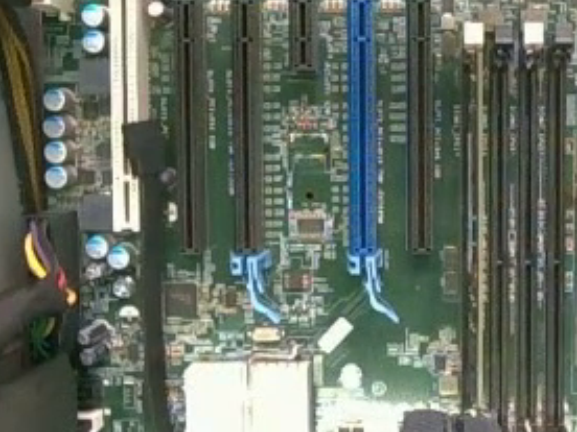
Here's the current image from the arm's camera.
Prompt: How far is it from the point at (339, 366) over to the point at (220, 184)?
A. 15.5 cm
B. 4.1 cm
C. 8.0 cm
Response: C

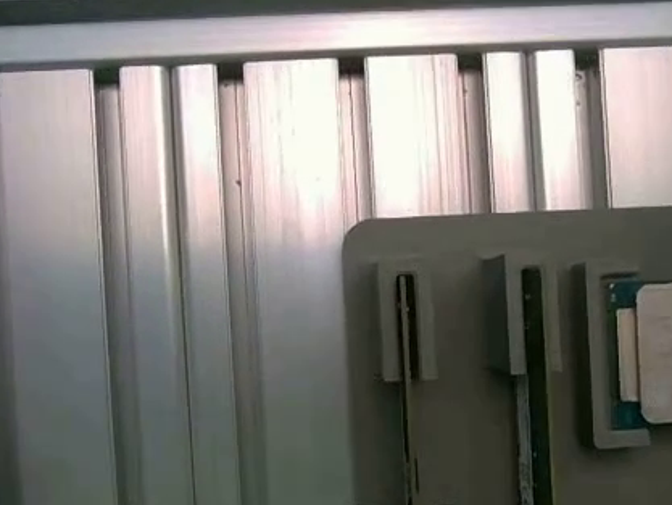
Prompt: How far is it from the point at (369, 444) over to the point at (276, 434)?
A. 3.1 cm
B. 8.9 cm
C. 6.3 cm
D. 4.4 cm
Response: A

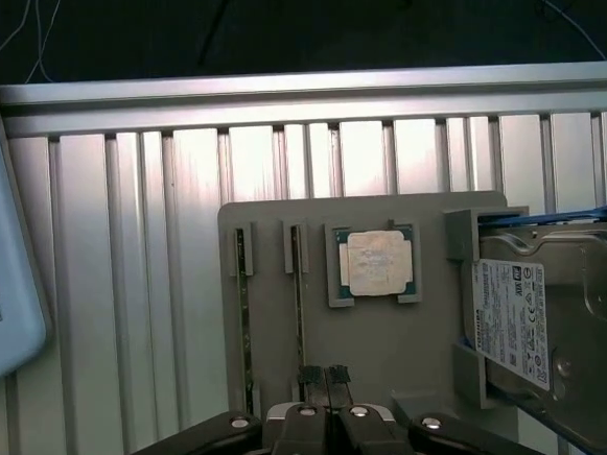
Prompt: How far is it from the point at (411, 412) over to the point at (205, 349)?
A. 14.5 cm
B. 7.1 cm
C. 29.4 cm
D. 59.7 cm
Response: A

